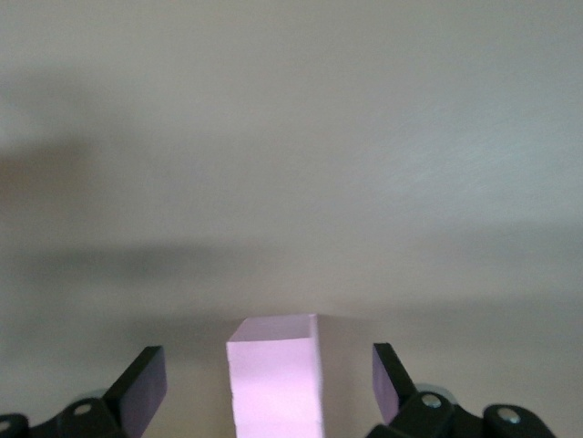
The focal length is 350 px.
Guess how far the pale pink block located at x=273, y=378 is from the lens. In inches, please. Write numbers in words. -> Ten inches.
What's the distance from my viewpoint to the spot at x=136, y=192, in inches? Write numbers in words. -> Twelve inches.
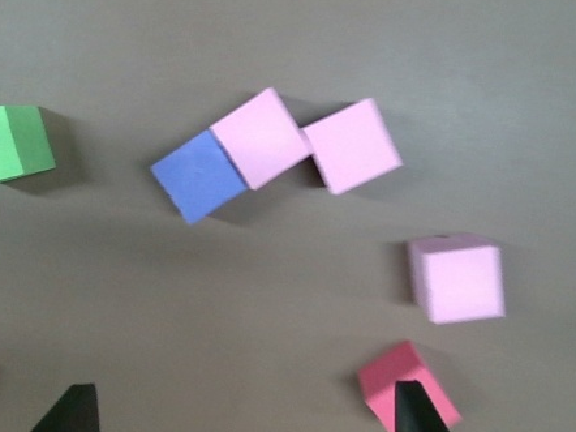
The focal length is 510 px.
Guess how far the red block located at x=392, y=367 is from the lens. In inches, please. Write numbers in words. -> Eighteen inches.
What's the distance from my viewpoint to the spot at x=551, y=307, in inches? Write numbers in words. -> Nineteen inches.
